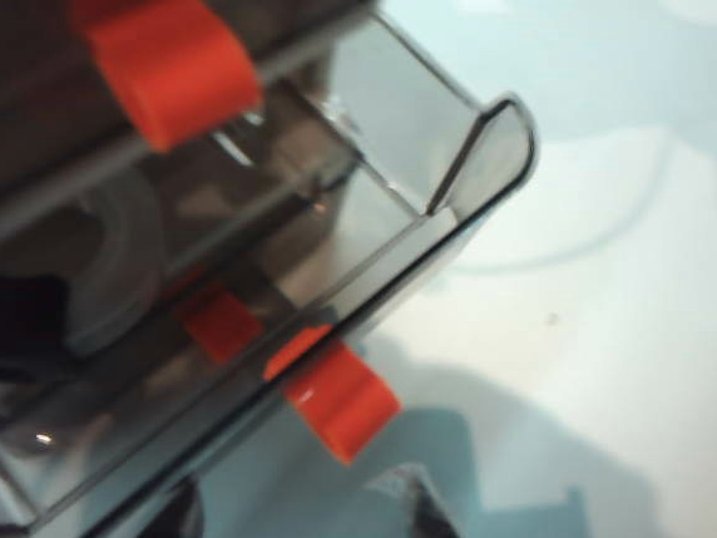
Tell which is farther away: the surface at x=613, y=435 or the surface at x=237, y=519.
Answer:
The surface at x=613, y=435.
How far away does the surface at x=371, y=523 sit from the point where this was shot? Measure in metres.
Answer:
About 0.166 meters.
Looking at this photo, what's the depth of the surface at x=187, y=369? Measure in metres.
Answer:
About 0.172 meters.
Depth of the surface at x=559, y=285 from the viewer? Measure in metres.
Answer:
About 0.205 meters.
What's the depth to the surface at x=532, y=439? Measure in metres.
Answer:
About 0.182 meters.
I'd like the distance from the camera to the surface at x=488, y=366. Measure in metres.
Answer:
About 0.189 meters.
